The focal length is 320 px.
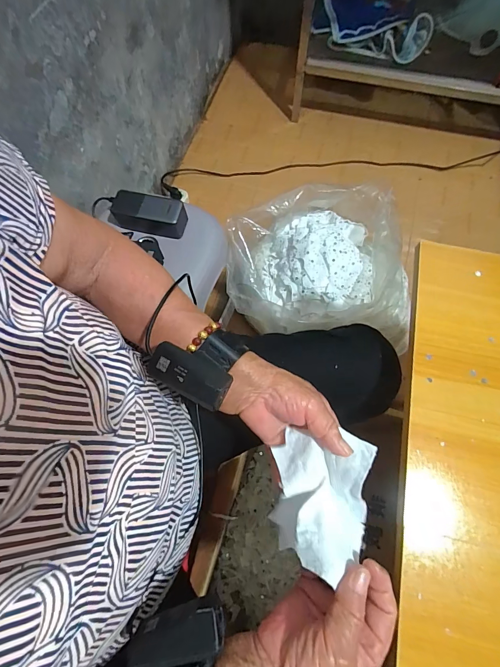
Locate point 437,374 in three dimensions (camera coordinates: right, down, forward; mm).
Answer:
(185, 41, 318)

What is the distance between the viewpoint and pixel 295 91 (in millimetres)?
1029

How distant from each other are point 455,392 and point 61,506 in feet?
1.088

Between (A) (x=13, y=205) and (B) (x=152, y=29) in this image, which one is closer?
(A) (x=13, y=205)

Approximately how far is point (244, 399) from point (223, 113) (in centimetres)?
114.3

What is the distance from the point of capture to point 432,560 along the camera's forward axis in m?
0.263

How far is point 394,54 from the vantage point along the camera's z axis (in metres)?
0.867

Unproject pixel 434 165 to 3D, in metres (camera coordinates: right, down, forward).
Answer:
(0.563, -0.512, 0.984)

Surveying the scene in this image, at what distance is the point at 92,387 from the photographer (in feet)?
0.665

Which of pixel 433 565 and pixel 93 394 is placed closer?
pixel 93 394

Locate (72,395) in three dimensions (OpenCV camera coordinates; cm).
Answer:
(-10.4, 3.7, 18.9)

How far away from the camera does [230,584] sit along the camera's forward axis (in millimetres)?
629

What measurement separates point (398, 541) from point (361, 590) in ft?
0.179

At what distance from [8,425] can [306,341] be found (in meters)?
0.309

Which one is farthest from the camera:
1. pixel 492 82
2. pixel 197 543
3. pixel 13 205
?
pixel 492 82

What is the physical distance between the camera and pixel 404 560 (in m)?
0.264

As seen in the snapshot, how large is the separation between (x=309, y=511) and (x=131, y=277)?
0.886ft

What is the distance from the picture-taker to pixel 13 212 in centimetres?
18.8

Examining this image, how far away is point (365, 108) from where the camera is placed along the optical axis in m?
1.065

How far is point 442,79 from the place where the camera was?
87.4 cm

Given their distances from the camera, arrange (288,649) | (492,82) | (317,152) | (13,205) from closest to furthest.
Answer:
(13,205), (288,649), (492,82), (317,152)

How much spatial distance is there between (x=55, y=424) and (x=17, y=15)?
0.668 meters

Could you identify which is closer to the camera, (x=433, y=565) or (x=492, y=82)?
(x=433, y=565)
